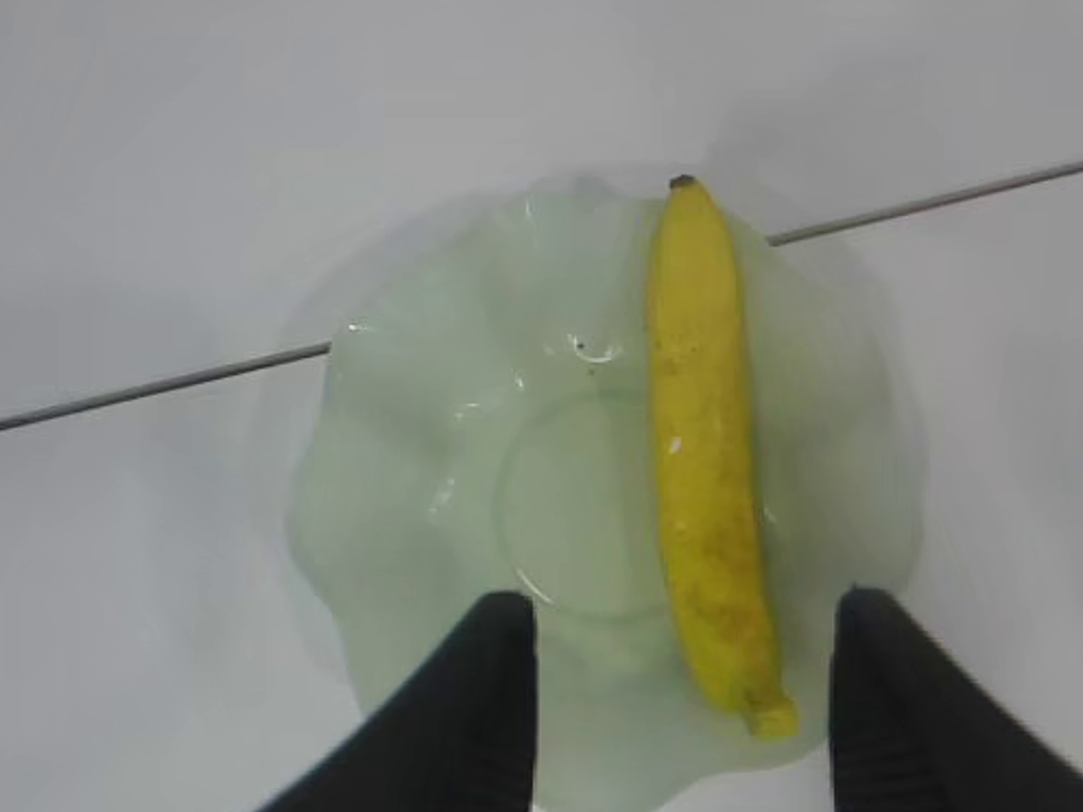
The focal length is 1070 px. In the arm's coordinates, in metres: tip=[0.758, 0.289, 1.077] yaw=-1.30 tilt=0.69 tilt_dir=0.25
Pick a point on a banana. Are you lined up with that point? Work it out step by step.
Banana: pixel (710, 466)
Where the gripper would land if lowered straight down: (659, 719)
Error right in the picture ≈ 0.017 m
Error up in the picture ≈ 0.087 m
Picture right, in the arm's axes = (cos(yaw), sin(yaw)) = (cos(-1.30), sin(-1.30)) = (0.267, -0.964)
Picture up, in the arm's axes = (-sin(yaw), cos(yaw)) = (0.964, 0.267)
Move = error right × picture right + error up × picture up = 0.017 × (0.267, -0.964) + 0.087 × (0.964, 0.267) = (0.088, 0.007) m
Target = tip + move = (0.758, 0.289) + (0.088, 0.007) = (0.846, 0.296) m
Length of the move = √(0.088² + 0.007²) = 0.088 m
Lined up (within 0.02 m)? 0.088 ≥ 0.02, so no
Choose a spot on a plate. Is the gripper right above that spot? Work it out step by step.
Plate: pixel (402, 529)
Where the gripper would land if lowered straight down: (659, 719)
Error right in the picture ≈ -0.095 m
Error up in the picture ≈ 0.065 m
Picture right, in the arm's axes = (cos(yaw), sin(yaw)) = (cos(-1.30), sin(-1.30)) = (0.267, -0.964)
Picture up, in the arm's axes = (-sin(yaw), cos(yaw)) = (0.964, 0.267)
Move = error right × picture right + error up × picture up = -0.095 × (0.267, -0.964) + 0.065 × (0.964, 0.267) = (0.037, 0.109) m
Target = tip + move = (0.758, 0.289) + (0.037, 0.109) = (0.795, 0.398) m
Length of the move = √(0.037² + 0.109²) = 0.115 m
Lined up (within 0.02 m)? 0.115 ≥ 0.02, so no
